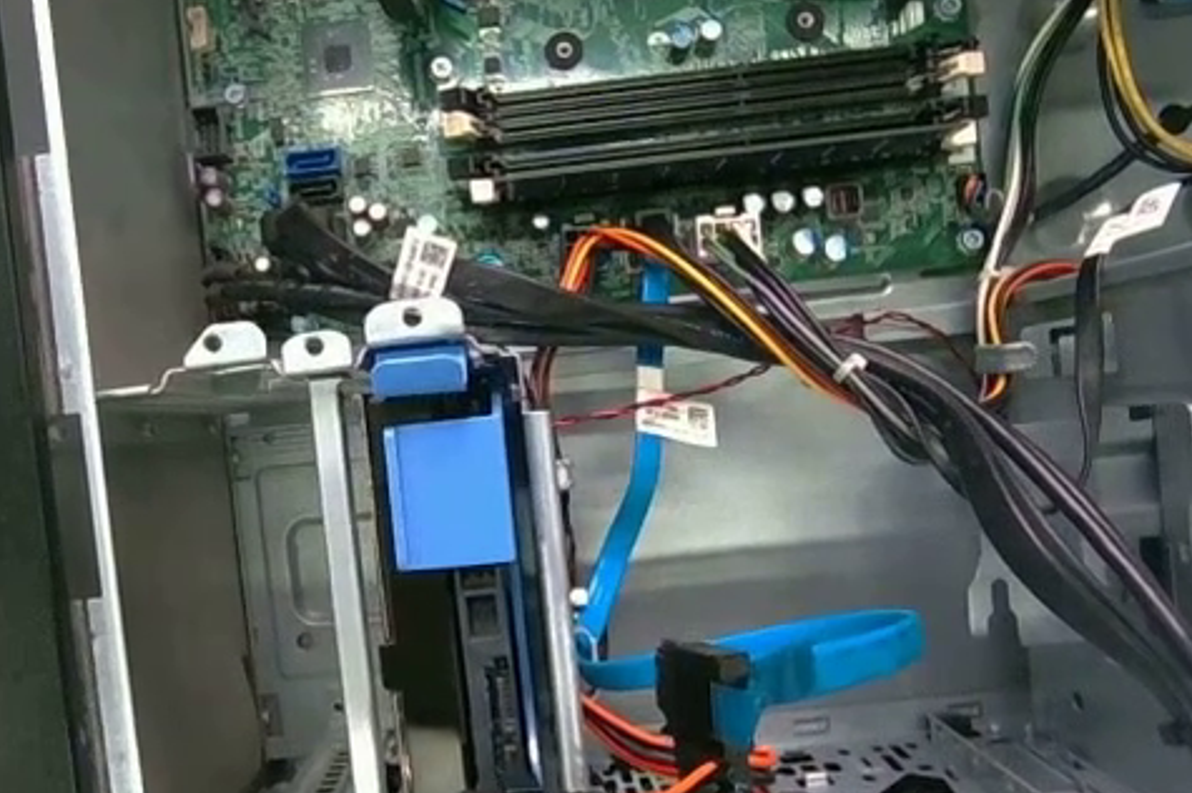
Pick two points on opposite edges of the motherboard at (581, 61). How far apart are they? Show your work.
Real size ~ 24.0 cm
Edges: (189, 61), (979, 61)
Size in pixels = 979 - 189 = 790 px
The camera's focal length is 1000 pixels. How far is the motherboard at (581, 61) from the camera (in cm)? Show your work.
Depth = focal length * real size / size in pixels = 1000 * 24.0 / 790 = 30.4 cm
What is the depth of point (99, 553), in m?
0.170
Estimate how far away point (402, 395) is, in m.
0.178
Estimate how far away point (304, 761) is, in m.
0.320
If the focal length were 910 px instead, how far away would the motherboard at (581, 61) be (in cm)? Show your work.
Depth = focal length * real size / size in pixels = 910 * 24.0 / 790 = 27.6 cm
